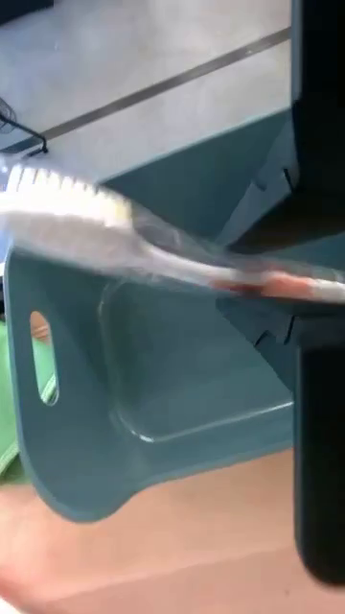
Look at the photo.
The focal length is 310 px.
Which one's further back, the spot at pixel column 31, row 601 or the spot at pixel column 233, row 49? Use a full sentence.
As for the spot at pixel column 31, row 601 and the spot at pixel column 233, row 49, the farther away is the spot at pixel column 233, row 49.
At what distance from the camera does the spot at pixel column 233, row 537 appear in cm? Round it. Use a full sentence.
As far as I can tell, the spot at pixel column 233, row 537 is 16cm from the camera.
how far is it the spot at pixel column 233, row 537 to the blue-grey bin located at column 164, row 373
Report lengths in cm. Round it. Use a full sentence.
The spot at pixel column 233, row 537 and the blue-grey bin located at column 164, row 373 sit about 9cm from each other.
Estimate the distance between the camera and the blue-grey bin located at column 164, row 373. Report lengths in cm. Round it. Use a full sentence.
The camera sees the blue-grey bin located at column 164, row 373 at a depth of 19cm.
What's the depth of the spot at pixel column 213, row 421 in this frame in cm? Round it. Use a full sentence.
Relative to the camera, the spot at pixel column 213, row 421 sits at a depth of 18cm.
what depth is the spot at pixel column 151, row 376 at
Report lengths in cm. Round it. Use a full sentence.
The spot at pixel column 151, row 376 sits 19cm from the camera.
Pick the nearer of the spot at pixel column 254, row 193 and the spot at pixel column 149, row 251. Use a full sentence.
Of the spot at pixel column 254, row 193 and the spot at pixel column 149, row 251, the shallower in depth is the spot at pixel column 254, row 193.
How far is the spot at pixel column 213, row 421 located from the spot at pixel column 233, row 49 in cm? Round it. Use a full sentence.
The straight-line distance between the spot at pixel column 213, row 421 and the spot at pixel column 233, row 49 is 177cm.
